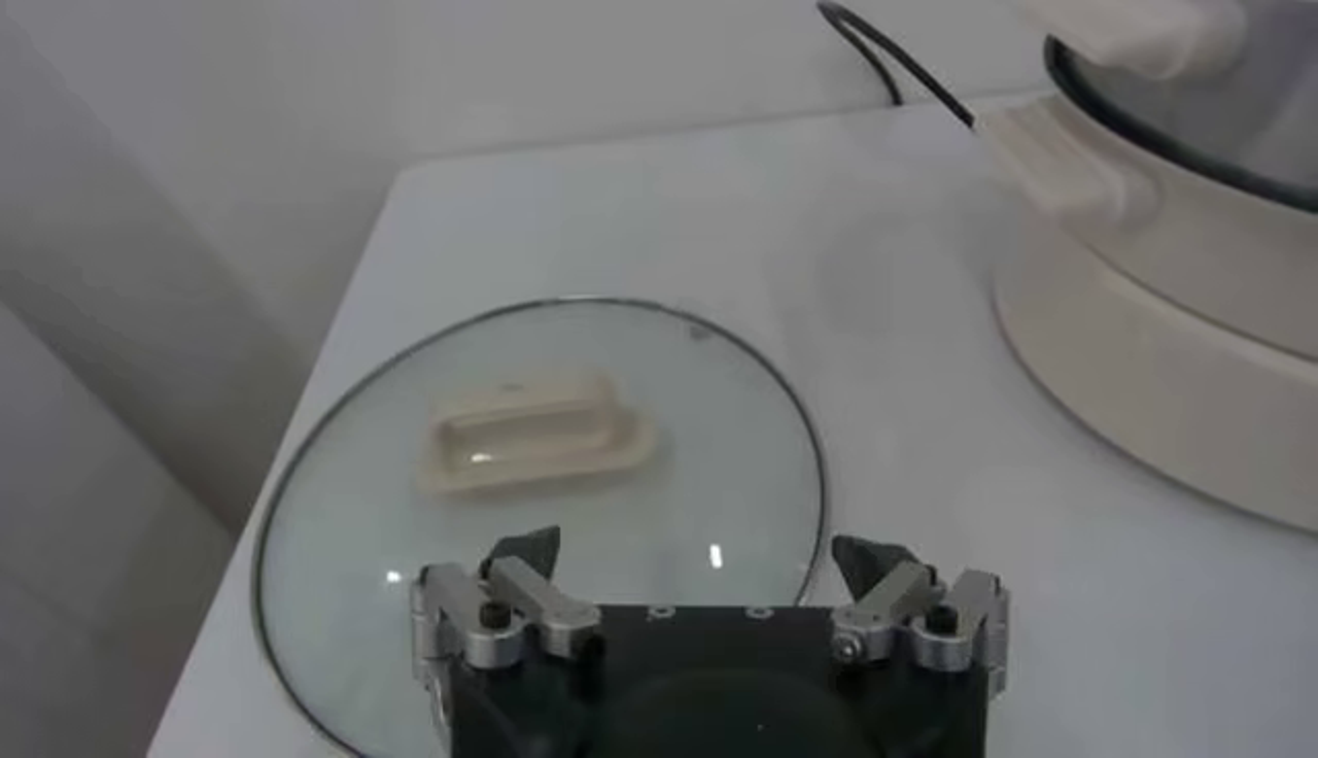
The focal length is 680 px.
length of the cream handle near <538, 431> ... 10.5 cm
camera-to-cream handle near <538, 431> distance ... 31.2 cm
